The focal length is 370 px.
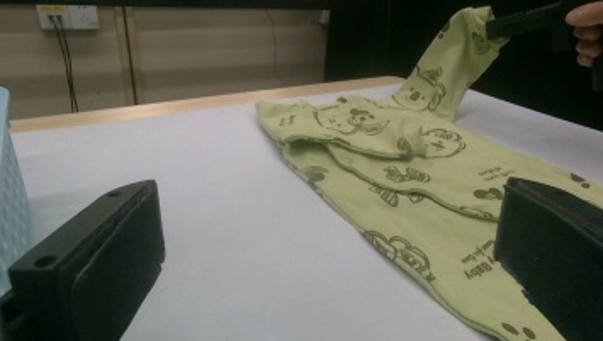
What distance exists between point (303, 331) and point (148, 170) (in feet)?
0.66

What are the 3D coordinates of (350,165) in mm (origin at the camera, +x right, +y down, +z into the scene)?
(45, -5, 341)

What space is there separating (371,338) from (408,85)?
0.42 metres

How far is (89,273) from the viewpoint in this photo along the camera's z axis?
6.2 cm

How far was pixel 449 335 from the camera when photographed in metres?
0.20

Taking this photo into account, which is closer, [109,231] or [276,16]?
[109,231]

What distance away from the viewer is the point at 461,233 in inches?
10.46

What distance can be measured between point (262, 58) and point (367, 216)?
58.65 inches

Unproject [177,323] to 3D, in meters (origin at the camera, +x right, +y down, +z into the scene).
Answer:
(-0.064, 0.079, 0.188)

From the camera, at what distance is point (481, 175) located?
0.36m

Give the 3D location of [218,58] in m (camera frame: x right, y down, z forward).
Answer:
(-0.352, -0.473, 1.546)

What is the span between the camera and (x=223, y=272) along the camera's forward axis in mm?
221

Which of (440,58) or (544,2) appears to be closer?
(440,58)

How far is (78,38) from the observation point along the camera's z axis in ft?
4.00

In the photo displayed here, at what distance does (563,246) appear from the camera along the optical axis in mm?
72

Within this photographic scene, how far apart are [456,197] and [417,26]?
1.24m

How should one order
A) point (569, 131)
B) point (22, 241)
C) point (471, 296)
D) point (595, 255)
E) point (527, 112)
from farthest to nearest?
point (527, 112), point (569, 131), point (471, 296), point (22, 241), point (595, 255)

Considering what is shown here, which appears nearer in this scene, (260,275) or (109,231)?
(109,231)

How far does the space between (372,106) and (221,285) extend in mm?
353

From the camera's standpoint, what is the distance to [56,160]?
314 millimetres

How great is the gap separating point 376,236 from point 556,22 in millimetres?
338

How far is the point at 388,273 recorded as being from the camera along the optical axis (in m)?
0.23

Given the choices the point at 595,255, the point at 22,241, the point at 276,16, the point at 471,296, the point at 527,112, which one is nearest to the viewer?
the point at 595,255
